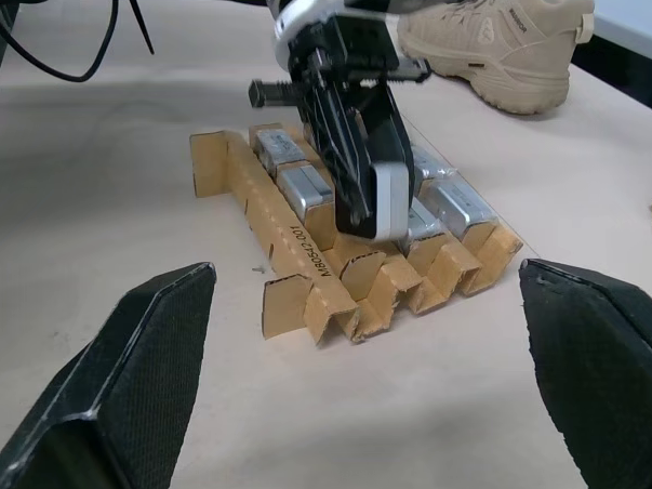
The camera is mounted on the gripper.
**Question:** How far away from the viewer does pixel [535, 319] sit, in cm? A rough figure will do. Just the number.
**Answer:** 9

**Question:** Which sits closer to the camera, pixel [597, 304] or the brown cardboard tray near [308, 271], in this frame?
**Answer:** pixel [597, 304]

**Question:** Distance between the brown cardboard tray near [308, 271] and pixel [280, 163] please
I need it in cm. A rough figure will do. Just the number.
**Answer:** 9

